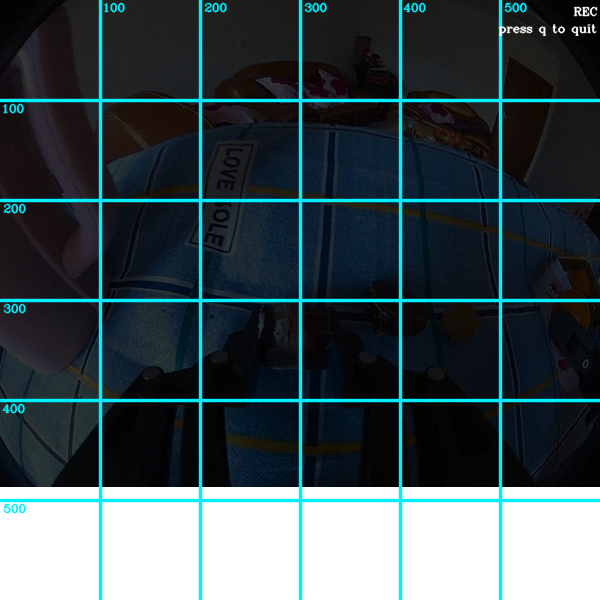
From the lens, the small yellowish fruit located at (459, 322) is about 11.2cm away.
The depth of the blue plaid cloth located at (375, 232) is 15.5cm.
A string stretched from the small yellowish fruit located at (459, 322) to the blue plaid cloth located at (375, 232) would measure 8.6cm.
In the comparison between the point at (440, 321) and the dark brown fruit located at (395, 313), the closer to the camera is the dark brown fruit located at (395, 313).
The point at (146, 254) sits 14.9cm from the camera.
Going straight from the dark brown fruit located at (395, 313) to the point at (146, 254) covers 17.2cm.
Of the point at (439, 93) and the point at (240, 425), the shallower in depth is the point at (240, 425).
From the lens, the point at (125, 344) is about 10.9cm away.
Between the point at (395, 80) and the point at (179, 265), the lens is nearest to the point at (179, 265).
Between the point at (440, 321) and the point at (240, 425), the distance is 13.7cm.
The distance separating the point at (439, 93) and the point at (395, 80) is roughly 72.0cm.
